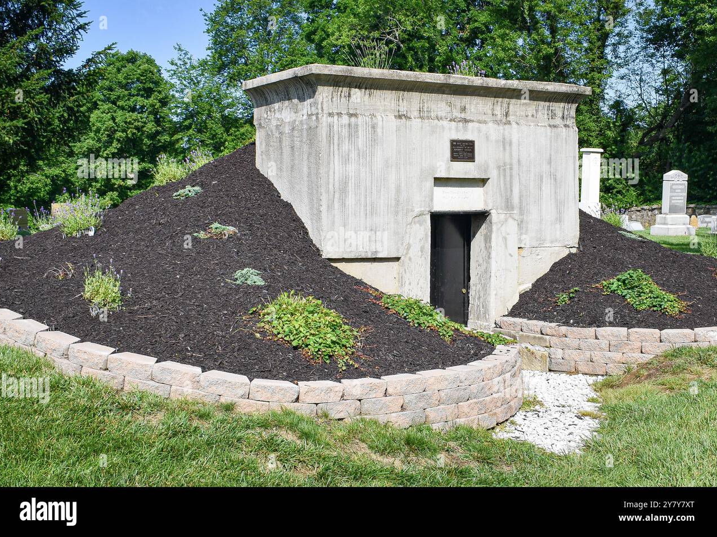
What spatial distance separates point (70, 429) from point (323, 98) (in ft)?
18.1

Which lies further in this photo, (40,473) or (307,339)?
(307,339)

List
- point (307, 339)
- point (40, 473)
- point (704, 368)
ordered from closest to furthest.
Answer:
point (40, 473)
point (307, 339)
point (704, 368)

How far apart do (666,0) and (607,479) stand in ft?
106

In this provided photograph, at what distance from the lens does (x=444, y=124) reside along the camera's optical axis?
9557 millimetres

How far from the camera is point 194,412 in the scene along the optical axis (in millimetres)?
5173

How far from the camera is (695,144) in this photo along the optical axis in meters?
33.6

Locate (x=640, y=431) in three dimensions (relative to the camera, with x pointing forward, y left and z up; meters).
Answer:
(6.01, -2.59, -1.50)

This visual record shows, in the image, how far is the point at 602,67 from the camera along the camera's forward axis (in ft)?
99.9

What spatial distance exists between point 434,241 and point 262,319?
14.2 feet

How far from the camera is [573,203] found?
11086mm

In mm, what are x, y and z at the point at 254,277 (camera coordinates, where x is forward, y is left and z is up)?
(7423, 1182, -99)

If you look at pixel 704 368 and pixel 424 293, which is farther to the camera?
pixel 424 293

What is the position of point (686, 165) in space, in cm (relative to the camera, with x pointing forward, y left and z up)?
(3232, -1621, 510)

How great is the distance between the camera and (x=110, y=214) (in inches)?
396

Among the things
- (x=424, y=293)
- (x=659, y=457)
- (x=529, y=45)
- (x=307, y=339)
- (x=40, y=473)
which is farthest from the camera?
(x=529, y=45)

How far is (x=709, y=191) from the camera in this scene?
32695mm

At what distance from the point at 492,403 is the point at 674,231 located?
20.1 metres

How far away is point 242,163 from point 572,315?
18.5 ft

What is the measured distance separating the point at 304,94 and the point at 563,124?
4.57 m

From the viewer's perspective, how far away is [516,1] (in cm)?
2942

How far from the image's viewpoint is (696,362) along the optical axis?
7.94 meters

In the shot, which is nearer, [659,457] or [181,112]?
[659,457]
